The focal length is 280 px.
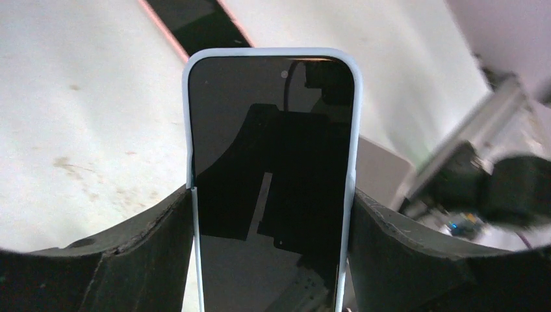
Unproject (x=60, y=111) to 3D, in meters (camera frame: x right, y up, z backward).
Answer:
(-0.199, 0.041, -0.253)

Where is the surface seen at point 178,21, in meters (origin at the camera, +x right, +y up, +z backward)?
(-0.104, 0.143, -0.292)

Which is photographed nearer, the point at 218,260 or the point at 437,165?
the point at 218,260

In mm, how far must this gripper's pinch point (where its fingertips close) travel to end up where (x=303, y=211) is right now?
36

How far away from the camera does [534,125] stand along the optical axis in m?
0.56

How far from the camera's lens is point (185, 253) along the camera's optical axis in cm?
11.3

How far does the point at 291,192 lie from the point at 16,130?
0.873 ft

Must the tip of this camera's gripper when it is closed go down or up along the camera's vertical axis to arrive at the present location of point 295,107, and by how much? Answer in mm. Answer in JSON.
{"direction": "up", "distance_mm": 37}

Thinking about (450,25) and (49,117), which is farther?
(450,25)

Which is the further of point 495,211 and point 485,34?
point 485,34

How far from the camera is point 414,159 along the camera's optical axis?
1.396 ft

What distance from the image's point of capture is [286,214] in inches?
4.61

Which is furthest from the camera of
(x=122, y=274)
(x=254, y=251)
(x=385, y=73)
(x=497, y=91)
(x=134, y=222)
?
(x=497, y=91)

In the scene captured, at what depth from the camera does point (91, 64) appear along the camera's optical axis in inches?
10.48

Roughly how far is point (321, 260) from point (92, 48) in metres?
0.29

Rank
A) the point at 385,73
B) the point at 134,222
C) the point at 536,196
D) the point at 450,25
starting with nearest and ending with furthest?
the point at 134,222
the point at 536,196
the point at 385,73
the point at 450,25

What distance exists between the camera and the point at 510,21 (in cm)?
49.6

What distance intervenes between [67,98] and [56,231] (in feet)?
0.40

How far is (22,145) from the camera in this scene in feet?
0.79

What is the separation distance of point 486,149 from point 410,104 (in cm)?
19.1

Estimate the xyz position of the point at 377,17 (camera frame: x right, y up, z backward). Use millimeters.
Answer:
(151, 210, -418)

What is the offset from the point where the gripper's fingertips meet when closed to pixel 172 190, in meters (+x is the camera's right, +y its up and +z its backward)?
(-0.105, -0.017, -0.136)

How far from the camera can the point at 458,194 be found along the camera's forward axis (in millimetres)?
386

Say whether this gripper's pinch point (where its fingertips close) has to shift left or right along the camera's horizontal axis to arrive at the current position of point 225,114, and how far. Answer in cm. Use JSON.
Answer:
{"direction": "left", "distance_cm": 1.9}

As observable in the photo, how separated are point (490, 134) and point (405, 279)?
0.56 metres

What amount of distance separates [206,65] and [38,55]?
0.787ft

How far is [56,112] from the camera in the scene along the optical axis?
0.25m
